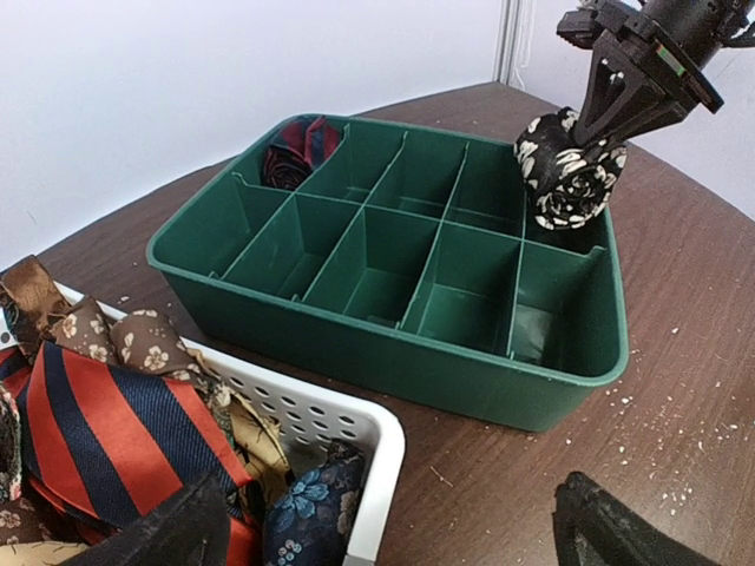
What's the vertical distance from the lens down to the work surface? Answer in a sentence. The camera is at 240 millimetres.
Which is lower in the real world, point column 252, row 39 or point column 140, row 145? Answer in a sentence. It's point column 140, row 145.
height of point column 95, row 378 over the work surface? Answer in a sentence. Its height is 119 millimetres.
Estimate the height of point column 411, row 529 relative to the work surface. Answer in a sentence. Its height is 0 millimetres.
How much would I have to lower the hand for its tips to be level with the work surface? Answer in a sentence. I'd estimate 135 millimetres.
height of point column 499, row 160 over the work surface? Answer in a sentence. Its height is 69 millimetres.
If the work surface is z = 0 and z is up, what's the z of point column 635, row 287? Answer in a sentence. Its height is 0 millimetres.
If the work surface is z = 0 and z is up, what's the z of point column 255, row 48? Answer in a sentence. Its height is 134 millimetres.
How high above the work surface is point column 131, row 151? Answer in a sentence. Its height is 56 millimetres.
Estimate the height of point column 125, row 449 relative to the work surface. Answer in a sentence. It's 102 millimetres up.
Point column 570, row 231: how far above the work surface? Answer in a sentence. Its height is 62 millimetres.
